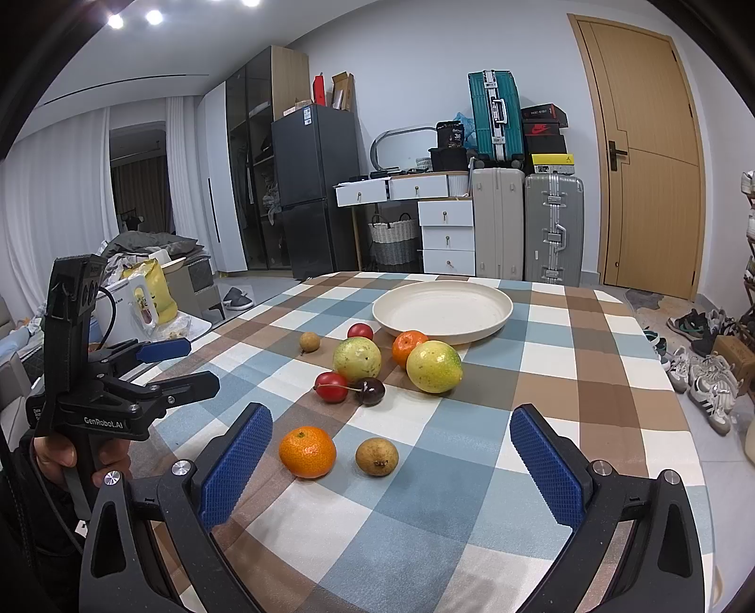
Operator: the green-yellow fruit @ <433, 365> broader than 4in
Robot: No
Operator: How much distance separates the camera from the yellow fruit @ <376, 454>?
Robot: 7.1in
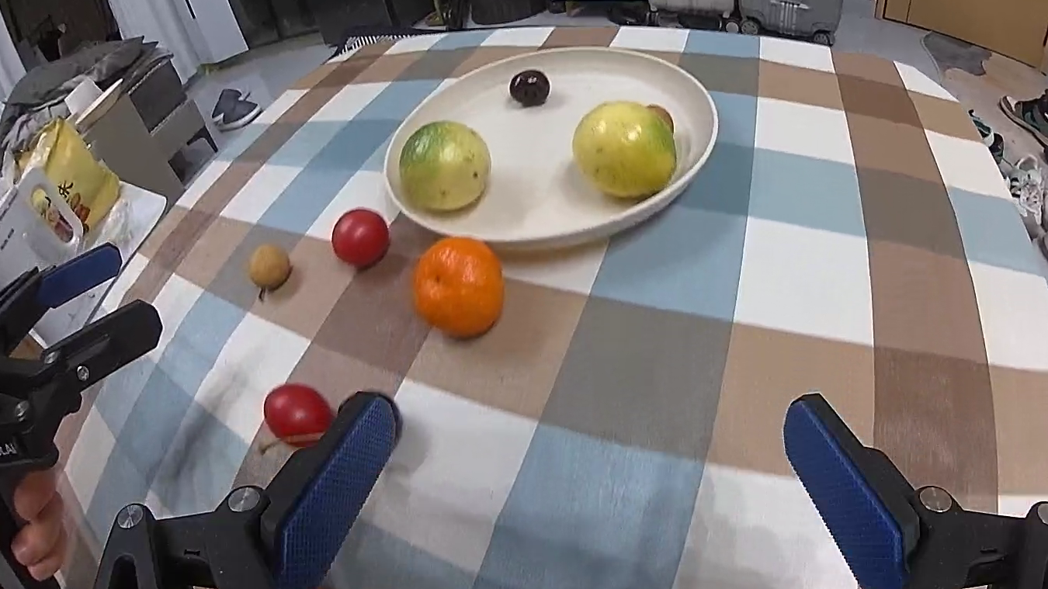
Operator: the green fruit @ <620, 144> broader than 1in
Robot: Yes
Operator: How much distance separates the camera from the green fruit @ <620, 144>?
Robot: 8.4in
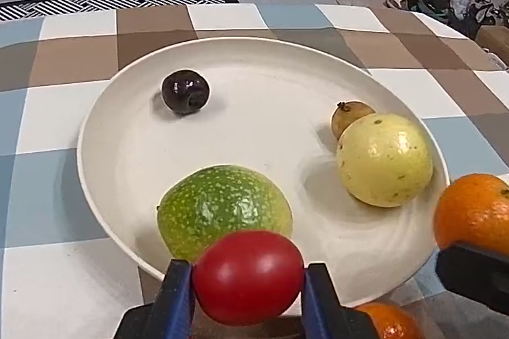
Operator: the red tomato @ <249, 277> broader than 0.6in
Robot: Yes
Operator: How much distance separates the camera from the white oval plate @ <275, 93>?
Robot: 10.8in
